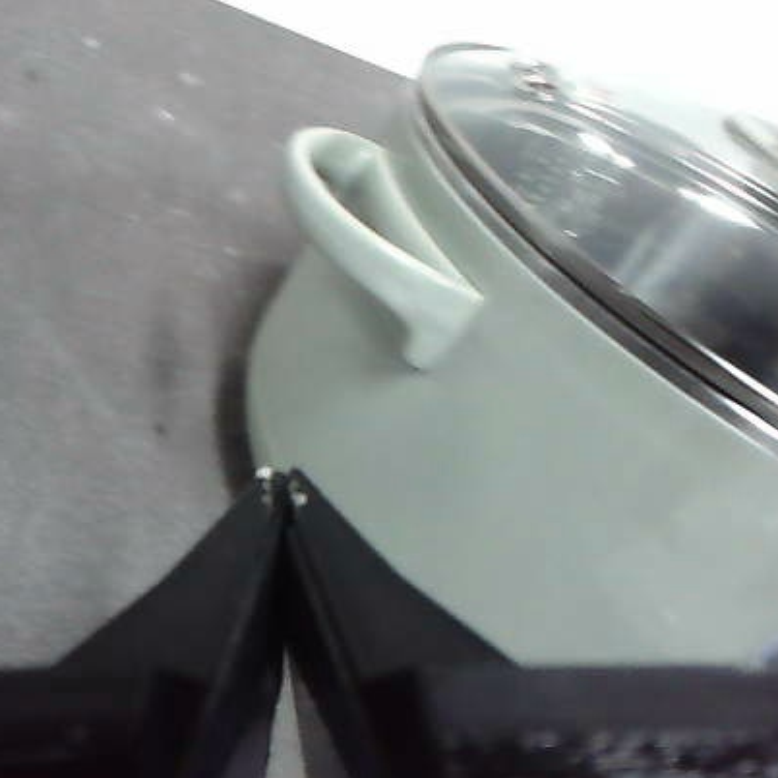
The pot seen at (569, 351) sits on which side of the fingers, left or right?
right
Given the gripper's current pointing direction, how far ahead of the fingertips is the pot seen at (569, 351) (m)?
0.060 m
